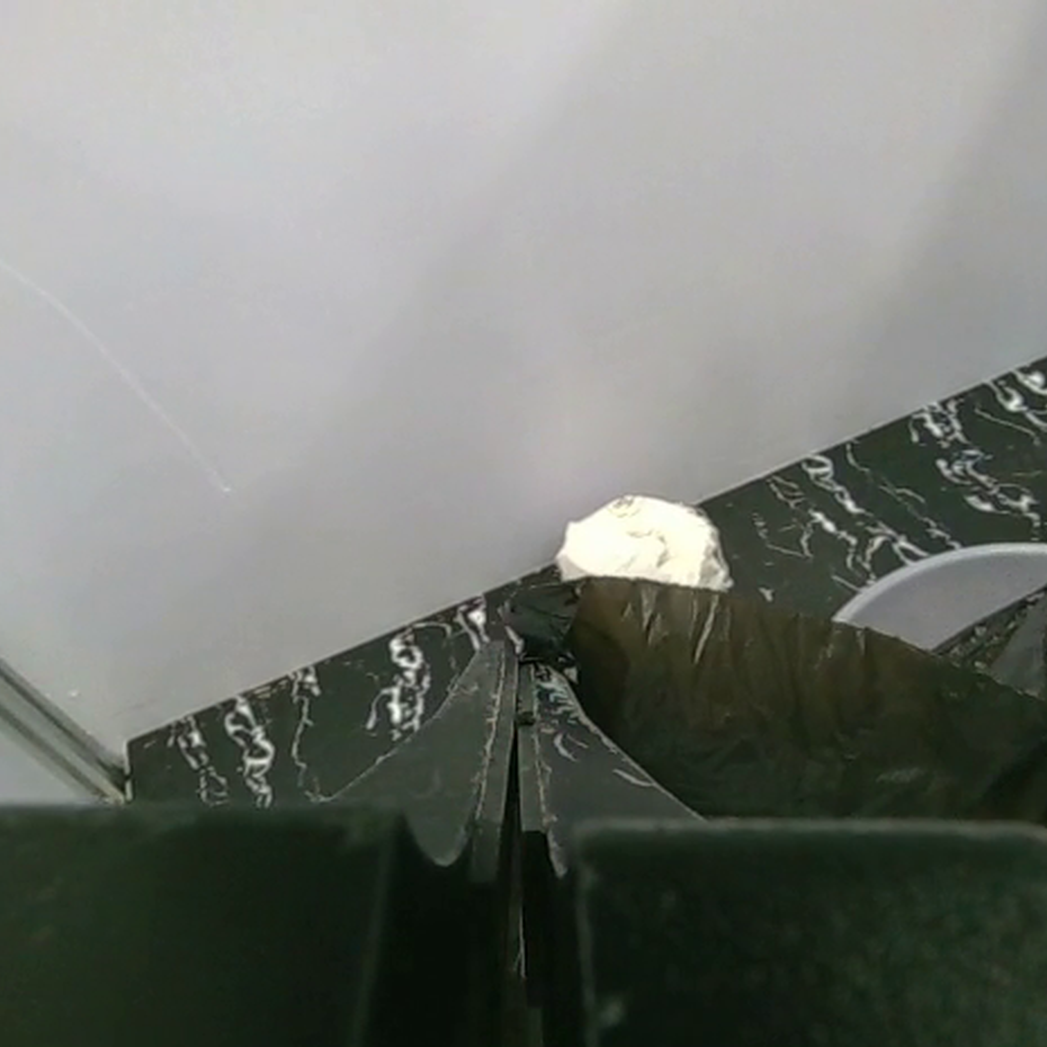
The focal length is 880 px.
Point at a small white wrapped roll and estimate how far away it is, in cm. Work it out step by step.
Location: (640, 541)
Endpoints: (565, 535), (718, 546)
Size in pixels = √((718 − 565)² + (546 − 535)²) = 153 px
Real size ≈ 12.7 cm
Distance = focal length × real size / size in pixels = 880 × 12.7 / 153 = 73.0 cm
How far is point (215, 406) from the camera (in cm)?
61.7
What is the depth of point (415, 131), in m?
0.542
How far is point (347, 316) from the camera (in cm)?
60.7
